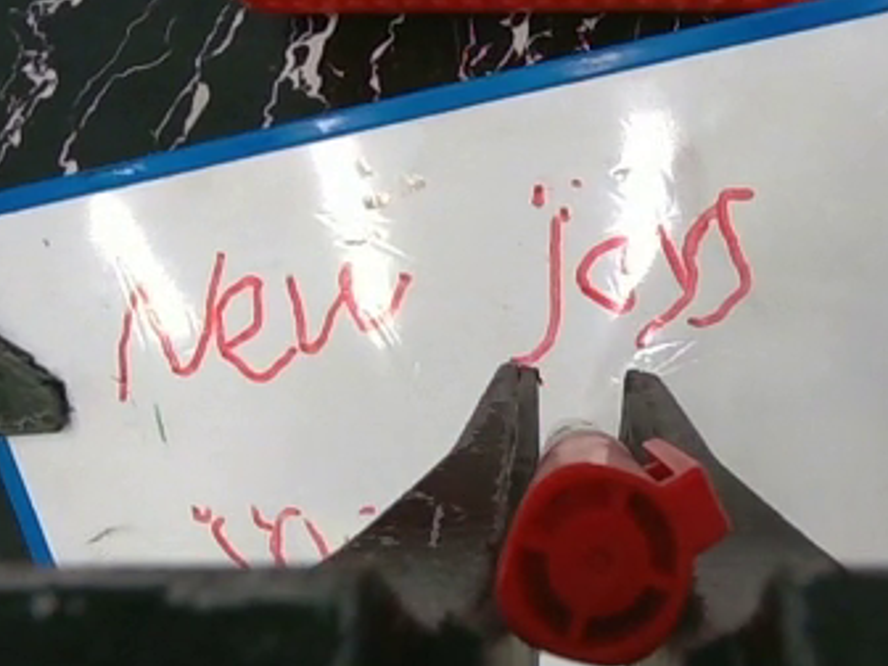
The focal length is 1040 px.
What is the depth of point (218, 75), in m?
0.481
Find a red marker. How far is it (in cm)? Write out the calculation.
Position in the image: (606, 535)
Opposite edges: (521, 508), (692, 587)
Apparent size = sqrt((692 - 521)^2 + (587 - 508)^2) = 188 px
Physical size ≈ 1.4 cm
Depth = focal length * physical size / apparent size = 1040 * 1.4 / 188 = 7.7 cm
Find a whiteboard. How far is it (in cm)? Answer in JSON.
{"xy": [884, 215], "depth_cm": 21.9}
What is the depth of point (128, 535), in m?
0.282
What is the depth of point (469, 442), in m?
0.114
